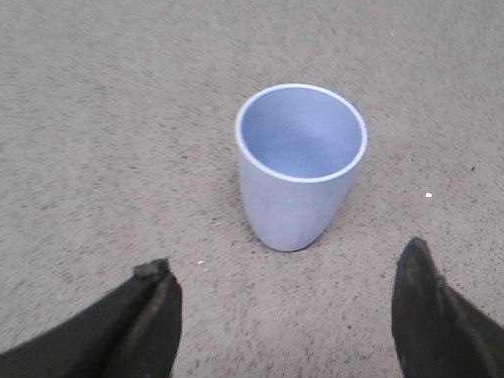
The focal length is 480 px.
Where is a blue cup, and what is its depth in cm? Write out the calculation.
Position in the image: (301, 135)
Endpoints: (301, 84), (301, 247)
Apparent size = 247 - 84 = 163 px
Actual size ≈ 11.5 cm
Distance from the camera = focal length × actual size / apparent size = 480 × 11.5 / 163 = 33.9 cm
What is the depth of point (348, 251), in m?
0.362
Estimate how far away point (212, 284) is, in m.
0.336
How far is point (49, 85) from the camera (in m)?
0.434
